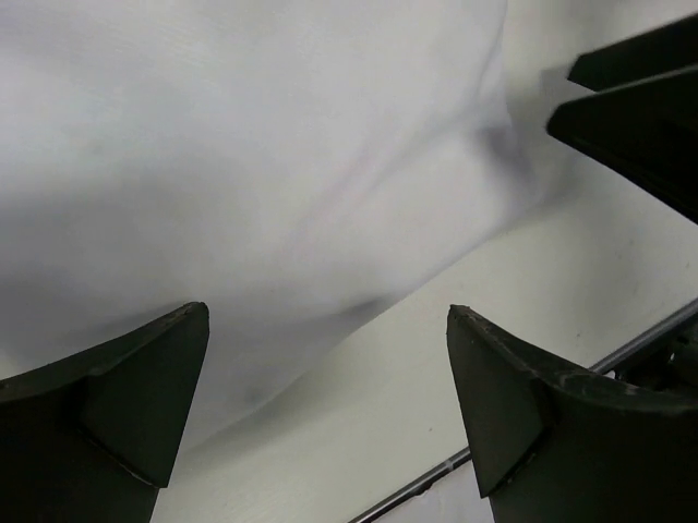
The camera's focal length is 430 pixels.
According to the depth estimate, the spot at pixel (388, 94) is 19cm from the camera.
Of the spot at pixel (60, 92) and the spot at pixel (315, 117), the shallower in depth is the spot at pixel (60, 92).
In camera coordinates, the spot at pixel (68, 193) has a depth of 14cm.
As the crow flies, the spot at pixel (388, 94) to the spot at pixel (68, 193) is 14cm.
